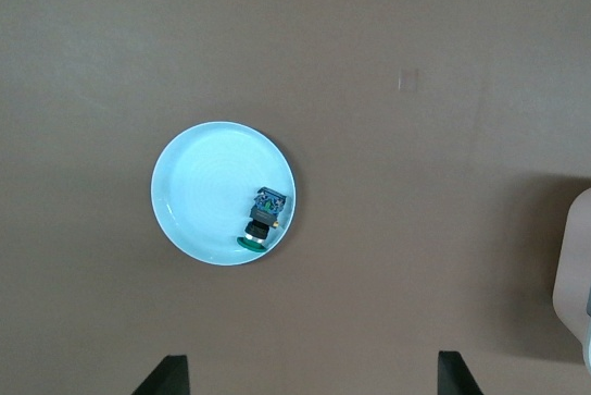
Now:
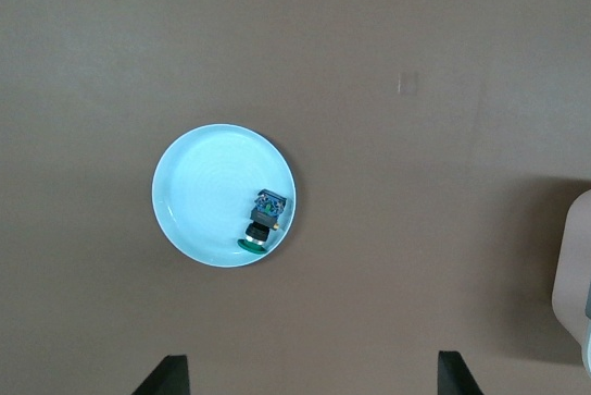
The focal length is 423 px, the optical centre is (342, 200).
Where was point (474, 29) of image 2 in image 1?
[475, 26]
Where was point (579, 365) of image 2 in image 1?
[580, 363]
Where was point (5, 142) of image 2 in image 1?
[4, 139]
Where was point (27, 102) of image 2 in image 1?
[25, 100]
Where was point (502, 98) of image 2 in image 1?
[503, 95]
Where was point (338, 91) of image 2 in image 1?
[338, 89]
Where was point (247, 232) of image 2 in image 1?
[246, 230]
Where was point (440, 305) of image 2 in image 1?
[440, 303]
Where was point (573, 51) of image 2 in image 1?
[574, 48]
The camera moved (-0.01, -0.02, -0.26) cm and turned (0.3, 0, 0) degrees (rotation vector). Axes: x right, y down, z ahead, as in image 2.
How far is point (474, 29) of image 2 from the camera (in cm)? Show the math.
Same point in image 1: (475, 26)
Lens distortion: small
Corrected for the turn = (475, 26) rotated by (-0.3, 0, 0) degrees = (475, 29)
Disparity in x = 475 - 474 = 1 px, too small to triangulate
Estimated depth ≈ 51.6 cm
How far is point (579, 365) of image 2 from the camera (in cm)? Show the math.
Same point in image 1: (580, 363)
Lens distortion: small
Corrected for the turn = (580, 363) rotated by (-0.3, 0, 0) degrees = (580, 366)
Disparity in x = 580 - 579 = 1 px, too small to triangulate
Estimated depth ≈ 57.7 cm
